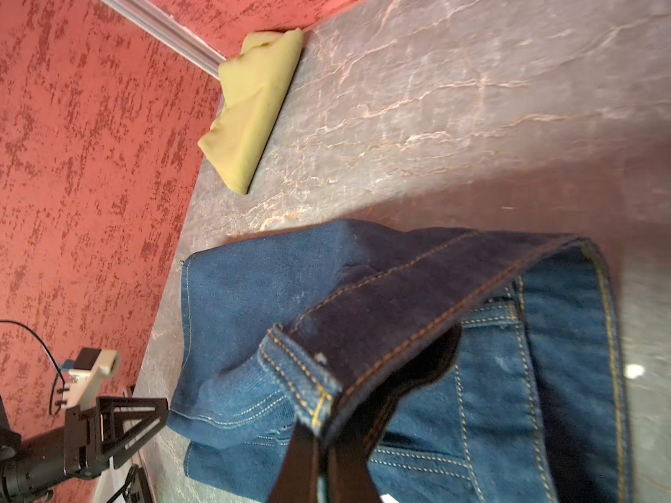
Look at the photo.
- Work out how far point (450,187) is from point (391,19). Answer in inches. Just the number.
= 7.9
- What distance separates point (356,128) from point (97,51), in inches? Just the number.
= 21.2
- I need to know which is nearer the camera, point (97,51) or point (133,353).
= point (97,51)
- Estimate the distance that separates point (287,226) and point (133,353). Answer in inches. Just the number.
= 22.1
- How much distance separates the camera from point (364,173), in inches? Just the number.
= 11.1
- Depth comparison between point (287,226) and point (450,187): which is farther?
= point (287,226)
